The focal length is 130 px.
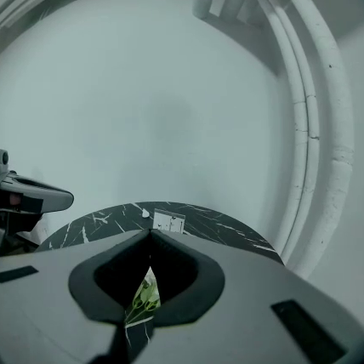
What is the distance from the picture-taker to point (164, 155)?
26.93 inches

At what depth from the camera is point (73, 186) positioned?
26.72 inches

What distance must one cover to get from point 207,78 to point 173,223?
0.74 metres

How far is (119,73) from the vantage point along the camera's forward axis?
1.751 feet

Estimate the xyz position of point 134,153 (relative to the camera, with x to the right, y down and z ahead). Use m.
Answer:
(-0.260, -0.158, 0.666)

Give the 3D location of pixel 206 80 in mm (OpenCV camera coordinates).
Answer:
(159, -551, 597)

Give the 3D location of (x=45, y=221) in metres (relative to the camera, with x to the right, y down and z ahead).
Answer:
(-0.918, 0.311, 0.568)

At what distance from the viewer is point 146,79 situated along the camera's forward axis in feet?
1.85

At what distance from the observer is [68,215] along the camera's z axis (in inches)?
27.13

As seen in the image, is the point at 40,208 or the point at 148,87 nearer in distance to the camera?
the point at 40,208

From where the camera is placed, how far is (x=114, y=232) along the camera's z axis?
427 millimetres

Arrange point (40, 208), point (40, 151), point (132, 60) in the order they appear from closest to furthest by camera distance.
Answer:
point (40, 208)
point (132, 60)
point (40, 151)

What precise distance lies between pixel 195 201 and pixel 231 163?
296 mm

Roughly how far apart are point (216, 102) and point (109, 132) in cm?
62.9

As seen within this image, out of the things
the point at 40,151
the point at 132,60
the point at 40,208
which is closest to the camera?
the point at 40,208

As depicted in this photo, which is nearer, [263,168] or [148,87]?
[148,87]

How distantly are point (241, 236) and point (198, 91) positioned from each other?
0.71 metres

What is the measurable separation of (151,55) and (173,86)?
0.25m

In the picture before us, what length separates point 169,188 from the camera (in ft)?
2.40

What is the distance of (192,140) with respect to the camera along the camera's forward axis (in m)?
0.67

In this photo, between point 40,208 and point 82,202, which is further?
point 82,202

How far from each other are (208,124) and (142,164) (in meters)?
0.43

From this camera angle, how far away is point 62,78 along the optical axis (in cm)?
46.9
